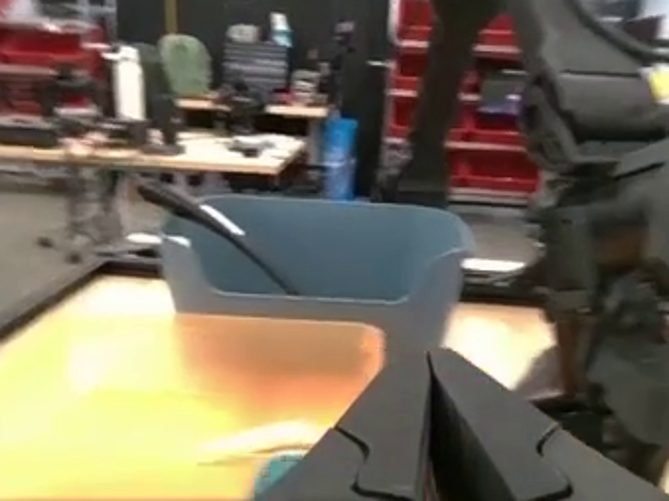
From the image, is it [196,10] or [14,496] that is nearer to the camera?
[14,496]

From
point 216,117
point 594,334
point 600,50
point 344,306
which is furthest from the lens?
point 216,117

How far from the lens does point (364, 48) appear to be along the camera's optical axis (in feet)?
14.86

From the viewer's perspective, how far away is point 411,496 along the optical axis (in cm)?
6.0

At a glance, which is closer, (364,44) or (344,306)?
(344,306)

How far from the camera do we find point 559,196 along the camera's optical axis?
0.35 metres

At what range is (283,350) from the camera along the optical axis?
0.52 m

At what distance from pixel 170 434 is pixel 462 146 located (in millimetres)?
4308

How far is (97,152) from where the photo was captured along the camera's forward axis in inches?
91.26

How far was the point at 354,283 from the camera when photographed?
70.2cm

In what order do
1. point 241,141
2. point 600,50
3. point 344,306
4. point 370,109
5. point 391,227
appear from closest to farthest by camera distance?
point 600,50 < point 344,306 < point 391,227 < point 241,141 < point 370,109

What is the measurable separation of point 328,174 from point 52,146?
1.65 meters

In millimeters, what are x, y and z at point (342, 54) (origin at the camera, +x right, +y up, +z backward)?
(58, 1326, -4364)

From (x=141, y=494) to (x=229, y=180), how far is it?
2.20 metres

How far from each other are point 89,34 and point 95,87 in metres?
1.75

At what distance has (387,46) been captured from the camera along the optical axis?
14.746ft

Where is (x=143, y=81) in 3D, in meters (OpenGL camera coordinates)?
(-0.860, 0.760, -2.952)

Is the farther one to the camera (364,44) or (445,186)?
(364,44)

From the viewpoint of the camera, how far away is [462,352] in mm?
636

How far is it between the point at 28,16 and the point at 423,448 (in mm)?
5376

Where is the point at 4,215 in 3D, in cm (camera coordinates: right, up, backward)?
(-228.2, 23.7, -455.6)

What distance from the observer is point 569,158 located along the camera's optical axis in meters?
0.34

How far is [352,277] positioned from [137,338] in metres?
0.25
